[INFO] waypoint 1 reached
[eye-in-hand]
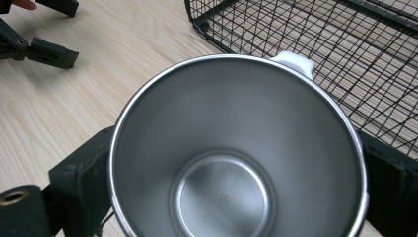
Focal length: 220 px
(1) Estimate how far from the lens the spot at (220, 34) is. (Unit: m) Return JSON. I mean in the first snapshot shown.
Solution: {"estimate_m": 0.258}
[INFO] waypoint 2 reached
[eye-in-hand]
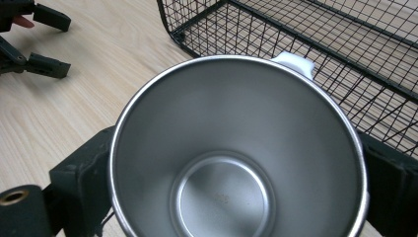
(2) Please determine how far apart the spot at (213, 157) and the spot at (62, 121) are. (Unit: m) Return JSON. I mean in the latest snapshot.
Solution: {"estimate_m": 0.221}
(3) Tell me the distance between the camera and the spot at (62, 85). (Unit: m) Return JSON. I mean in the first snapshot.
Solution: {"estimate_m": 0.229}
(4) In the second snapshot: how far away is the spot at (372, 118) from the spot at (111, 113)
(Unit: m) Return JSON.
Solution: {"estimate_m": 0.283}
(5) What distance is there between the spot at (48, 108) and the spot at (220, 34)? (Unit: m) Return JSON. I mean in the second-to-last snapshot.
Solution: {"estimate_m": 0.202}
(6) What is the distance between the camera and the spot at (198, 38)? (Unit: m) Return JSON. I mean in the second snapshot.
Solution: {"estimate_m": 0.297}
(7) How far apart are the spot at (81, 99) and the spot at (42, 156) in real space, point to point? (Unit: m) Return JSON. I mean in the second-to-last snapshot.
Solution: {"estimate_m": 0.064}
